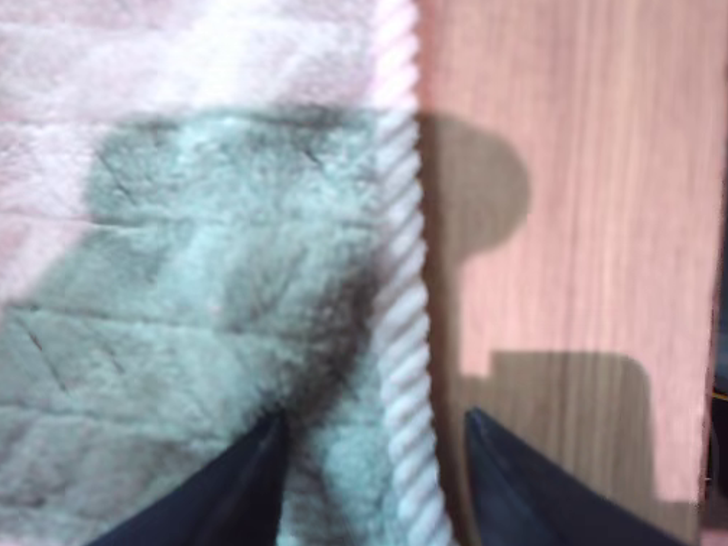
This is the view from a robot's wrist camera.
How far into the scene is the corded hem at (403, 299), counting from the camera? 13.0 centimetres
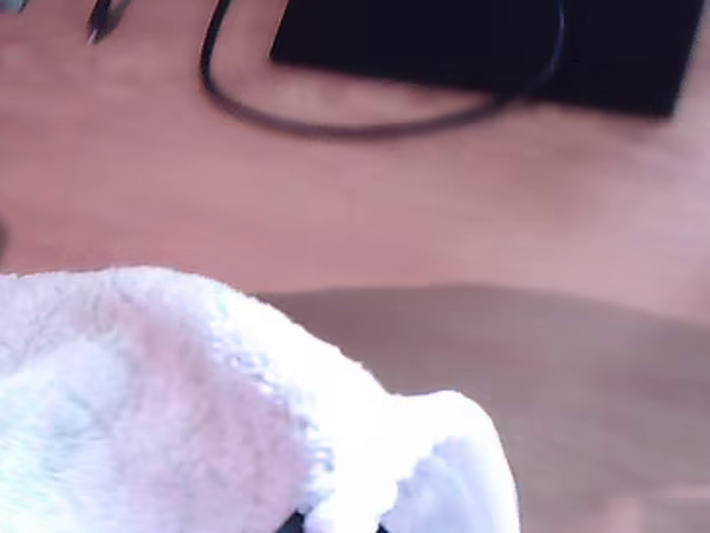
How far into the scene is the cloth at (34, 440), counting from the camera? 17.2 centimetres
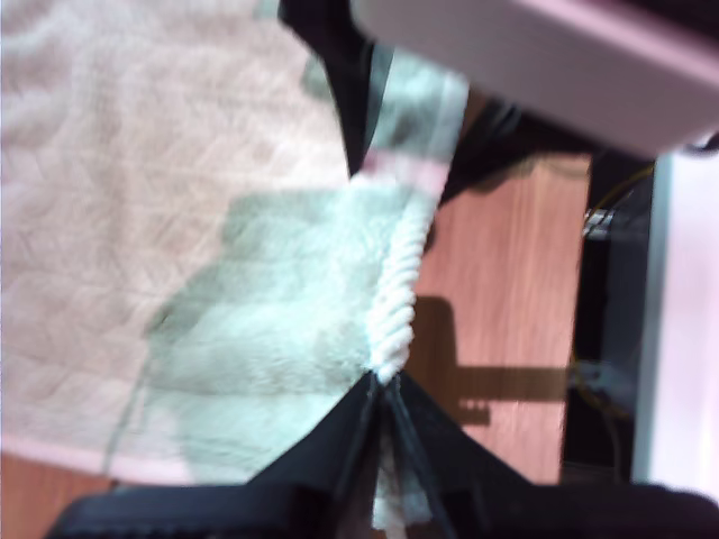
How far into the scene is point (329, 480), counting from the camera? 8.0 centimetres
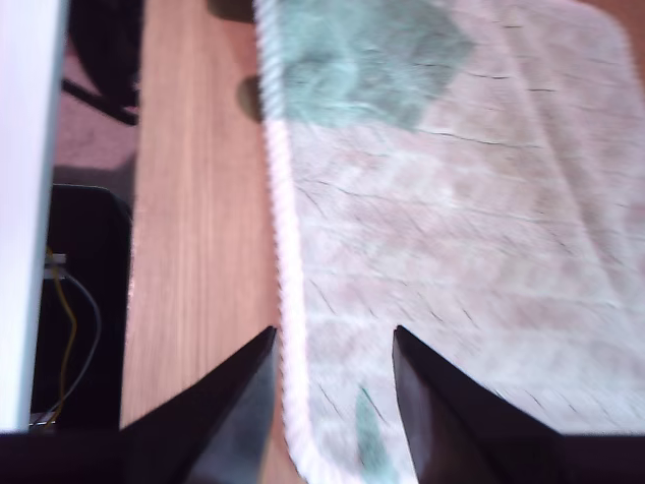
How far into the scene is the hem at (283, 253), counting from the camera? 20.0 centimetres
